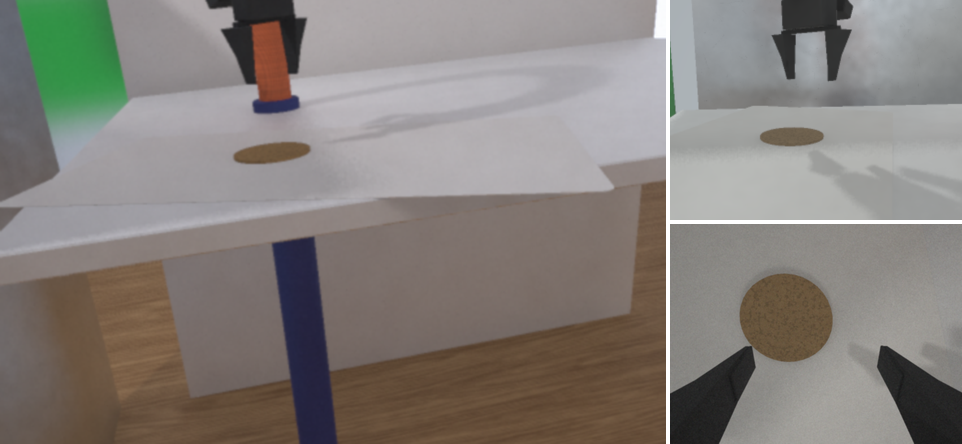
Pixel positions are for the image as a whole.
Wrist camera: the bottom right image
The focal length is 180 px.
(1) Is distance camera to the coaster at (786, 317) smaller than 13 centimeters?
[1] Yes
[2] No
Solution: [2]
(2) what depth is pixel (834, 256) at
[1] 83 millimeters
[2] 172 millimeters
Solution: [2]
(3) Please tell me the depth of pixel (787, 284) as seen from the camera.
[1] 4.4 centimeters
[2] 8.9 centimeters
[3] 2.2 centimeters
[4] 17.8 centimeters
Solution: [4]
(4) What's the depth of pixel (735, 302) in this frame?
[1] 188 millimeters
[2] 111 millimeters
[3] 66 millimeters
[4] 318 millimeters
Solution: [1]
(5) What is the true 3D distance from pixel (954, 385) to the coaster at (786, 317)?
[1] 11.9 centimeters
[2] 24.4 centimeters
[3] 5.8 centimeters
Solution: [2]
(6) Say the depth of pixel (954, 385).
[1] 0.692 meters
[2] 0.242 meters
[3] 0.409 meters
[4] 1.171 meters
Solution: [2]
